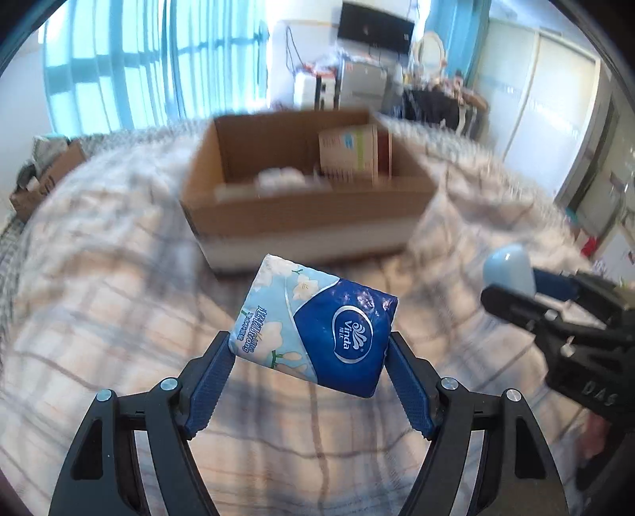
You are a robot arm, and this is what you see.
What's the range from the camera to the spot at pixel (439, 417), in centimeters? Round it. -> Estimated at 6 centimeters.
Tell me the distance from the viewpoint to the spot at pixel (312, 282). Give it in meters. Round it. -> About 0.12 meters.
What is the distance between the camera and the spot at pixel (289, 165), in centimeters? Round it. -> The depth is 34 centimeters.
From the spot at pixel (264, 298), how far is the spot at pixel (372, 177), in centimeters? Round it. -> It comes to 20 centimeters.
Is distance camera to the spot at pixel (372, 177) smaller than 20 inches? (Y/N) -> Y
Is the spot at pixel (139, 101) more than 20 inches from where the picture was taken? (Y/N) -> Y
